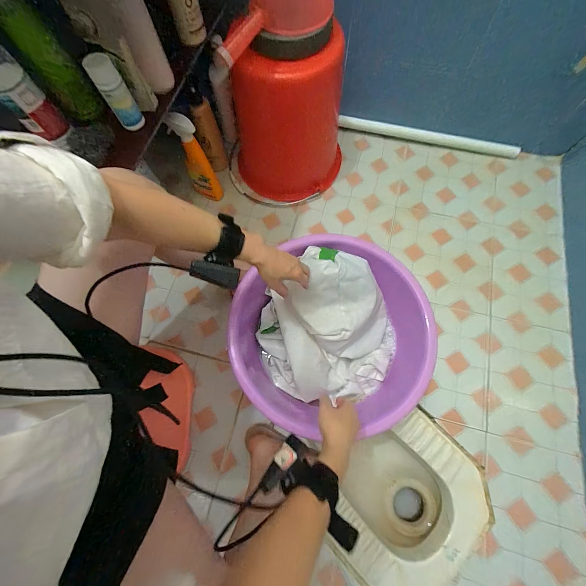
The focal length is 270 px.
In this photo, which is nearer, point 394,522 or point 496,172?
point 394,522

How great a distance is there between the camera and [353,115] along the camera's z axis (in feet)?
3.243

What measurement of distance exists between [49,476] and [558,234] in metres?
1.212

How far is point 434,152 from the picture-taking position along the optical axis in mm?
956

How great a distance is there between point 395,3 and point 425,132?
439mm

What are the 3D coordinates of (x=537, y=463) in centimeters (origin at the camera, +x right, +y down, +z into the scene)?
(59.0, 41.0, 64.8)

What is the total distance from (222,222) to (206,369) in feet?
1.614

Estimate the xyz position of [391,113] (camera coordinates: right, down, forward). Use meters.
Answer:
(0.347, -0.634, 0.949)

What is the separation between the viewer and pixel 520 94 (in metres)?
0.808

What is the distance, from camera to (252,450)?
601 millimetres

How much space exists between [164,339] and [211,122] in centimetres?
65.0

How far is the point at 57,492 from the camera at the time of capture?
0.189 meters

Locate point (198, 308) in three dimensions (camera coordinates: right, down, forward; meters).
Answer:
(-0.275, 0.047, 0.784)

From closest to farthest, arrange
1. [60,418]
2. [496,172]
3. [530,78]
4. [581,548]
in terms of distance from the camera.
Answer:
[60,418]
[581,548]
[530,78]
[496,172]

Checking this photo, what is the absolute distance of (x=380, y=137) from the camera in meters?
0.978

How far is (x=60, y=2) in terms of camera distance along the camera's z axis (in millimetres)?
410

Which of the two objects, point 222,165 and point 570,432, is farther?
point 222,165

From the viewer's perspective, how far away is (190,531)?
0.367m

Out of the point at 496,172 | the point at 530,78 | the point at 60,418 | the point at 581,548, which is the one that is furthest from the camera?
the point at 496,172

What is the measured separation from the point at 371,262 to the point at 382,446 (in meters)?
0.547

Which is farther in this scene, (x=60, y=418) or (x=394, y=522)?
(x=394, y=522)

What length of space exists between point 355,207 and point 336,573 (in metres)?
0.948

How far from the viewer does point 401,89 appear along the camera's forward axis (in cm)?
85.9
